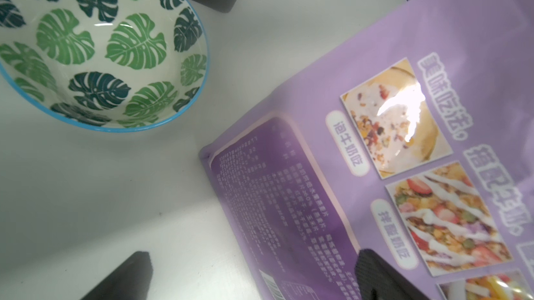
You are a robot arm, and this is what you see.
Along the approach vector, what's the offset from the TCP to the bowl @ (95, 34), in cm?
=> about 13.0 centimetres
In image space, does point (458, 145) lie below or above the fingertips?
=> above
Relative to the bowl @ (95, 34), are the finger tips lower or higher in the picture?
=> lower
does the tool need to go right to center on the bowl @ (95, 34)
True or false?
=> false
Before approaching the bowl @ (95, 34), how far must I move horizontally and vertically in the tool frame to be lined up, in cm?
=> 12.8 centimetres to the left, 7.8 centimetres up
